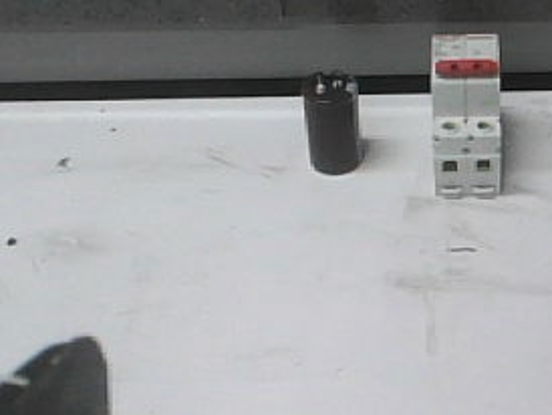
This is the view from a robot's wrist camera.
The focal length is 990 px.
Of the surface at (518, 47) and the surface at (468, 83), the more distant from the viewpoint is the surface at (518, 47).
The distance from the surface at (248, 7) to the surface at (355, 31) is 2.5 inches.
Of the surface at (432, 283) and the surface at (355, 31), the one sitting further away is the surface at (355, 31).
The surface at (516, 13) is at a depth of 21.2 inches.
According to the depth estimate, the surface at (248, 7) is 22.1 inches from the camera.
